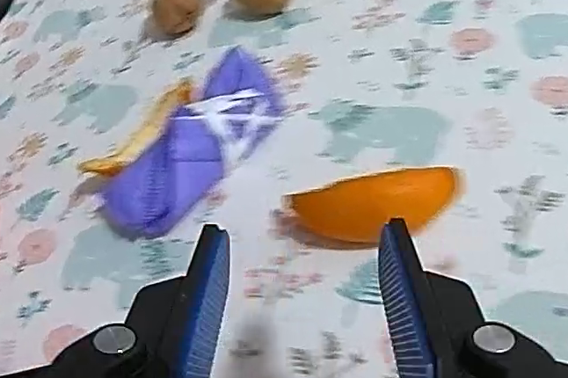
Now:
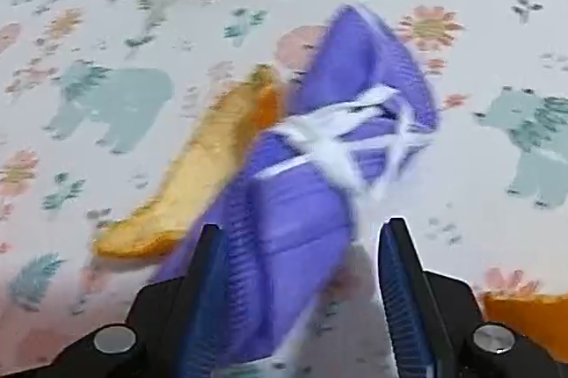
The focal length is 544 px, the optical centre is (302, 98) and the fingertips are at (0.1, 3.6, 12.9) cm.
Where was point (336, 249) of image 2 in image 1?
[212, 171]
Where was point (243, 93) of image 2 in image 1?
[177, 93]
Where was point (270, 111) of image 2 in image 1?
[186, 99]
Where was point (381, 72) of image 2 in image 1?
[252, 82]
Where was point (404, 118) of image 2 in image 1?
[260, 106]
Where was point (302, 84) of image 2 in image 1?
[206, 86]
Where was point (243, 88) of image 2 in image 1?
[176, 91]
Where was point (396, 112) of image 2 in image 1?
[257, 103]
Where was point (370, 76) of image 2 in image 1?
[244, 83]
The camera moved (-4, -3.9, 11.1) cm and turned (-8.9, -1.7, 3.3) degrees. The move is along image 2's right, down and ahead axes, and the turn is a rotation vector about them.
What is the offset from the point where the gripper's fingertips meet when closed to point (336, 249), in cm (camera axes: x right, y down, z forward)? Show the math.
Same point in image 1: (212, 171)
Lens distortion: small
With the camera's turn undone = (212, 171) rotated by (8.9, 1.7, -3.3) degrees = (231, 90)
Shift in y = 90 - 249 = -159 px
Pixels from centre = 90 - 98 = -8 px
Depth = (focal length × move down - pixels from centre × move ahead) / shift = (544 × (-3.9) - (-8) × 11.1) / (-159) = (-2121.6 - (-88.8)) / (-159) = -2032.8 / (-159) = 12.8 cm
Right of the camera = (x - centre x) × depth / focal length = (336 - 302) × 12.8 / 544 = 0.8 cm
Down from the camera = (y - centre y) × depth / focal length = (249 - 98) × 12.8 / 544 = 3.6 cm
From the fingertips = (right, down, depth) - fingertips = (0.8, 3.6, 12.8) - (0.1, 3.6, 12.9) = (0.7, 0.0, -0.1) cm
Between the fingers? yes
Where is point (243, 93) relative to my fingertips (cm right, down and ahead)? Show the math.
Same point in image 1: (177, 93)
Lens distortion: small
With the camera's turn undone = (177, 93) rotated by (8.9, 1.7, -3.3) degrees = (190, 15)
Shift in y = 15 - 93 = -78 px
Pixels from centre = 15 - 98 = -83 px
Depth = (focal length × move down - pixels from centre × move ahead) / shift = (544 × (-3.9) - (-83) × 11.1) / (-78) = (-2121.6 - (-921.3)) / (-78) = -1200.3 / (-78) = 15.4 cm
Right of the camera = (x - centre x) × depth / focal length = (243 - 302) × 15.4 / 544 = -1.7 cm
Down from the camera = (y - centre y) × depth / focal length = (93 - 98) × 15.4 / 544 = -0.1 cm
From the fingertips = (right, down, depth) - fingertips = (-1.7, -0.1, 15.4) - (0.1, 3.6, 12.9) = (-1.8, -3.7, 2.5) cm
Between the fingers? no
